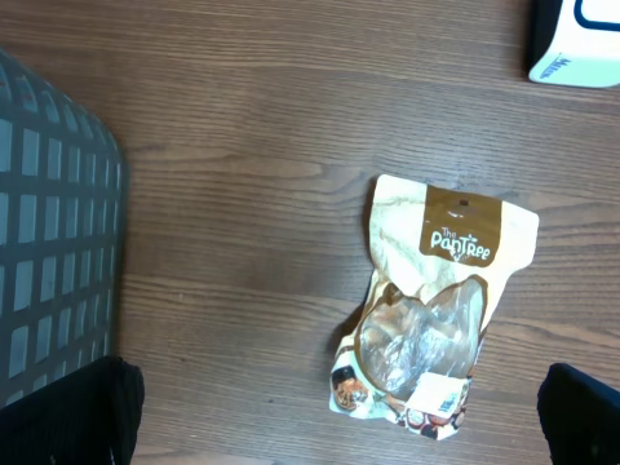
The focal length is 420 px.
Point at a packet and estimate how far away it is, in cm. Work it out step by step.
Location: (452, 238)
Edges: (405, 426), (461, 192)
Size in the image = √((461 − 405)² + (426 − 192)²) = 241 px
Physical size ≈ 21.3 cm
Depth = focal length × physical size ÷ size in the image = 420 × 21.3 ÷ 241 = 37.1 cm
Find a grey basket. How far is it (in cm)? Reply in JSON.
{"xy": [25, 169], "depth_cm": 22.5}
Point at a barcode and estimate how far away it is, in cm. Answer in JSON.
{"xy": [446, 407], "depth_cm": 37.3}
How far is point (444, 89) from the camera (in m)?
0.394
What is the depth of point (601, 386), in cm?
7.9
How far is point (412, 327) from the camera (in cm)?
37.0
